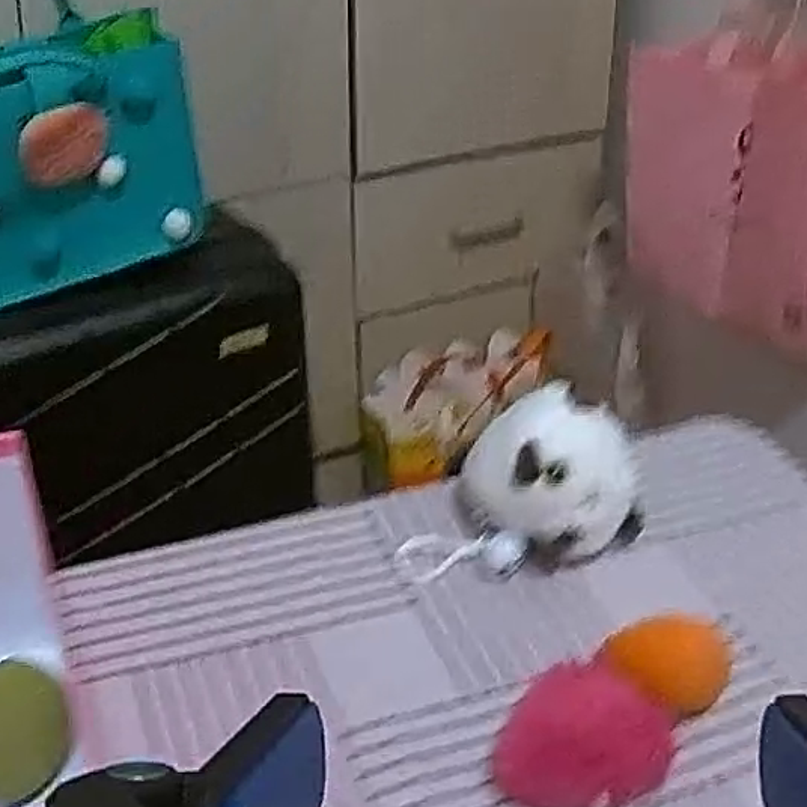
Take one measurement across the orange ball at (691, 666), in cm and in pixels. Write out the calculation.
Physical size ≈ 4.5 cm
Edge pixels: (634, 622), (723, 692)
Size in the image = √((723 − 634)² + (692 − 622)²) = 113 px
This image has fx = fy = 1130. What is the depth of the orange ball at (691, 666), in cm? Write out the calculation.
Depth = focal length × physical size / size in the image = 1130 × 4.5 / 113 = 45.0 cm
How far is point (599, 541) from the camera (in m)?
0.504
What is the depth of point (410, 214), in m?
1.311
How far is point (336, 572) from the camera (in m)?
0.503
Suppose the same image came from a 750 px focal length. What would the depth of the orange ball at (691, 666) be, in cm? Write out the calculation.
Depth = focal length × physical size / size in the image = 750 × 4.5 / 113 = 29.9 cm
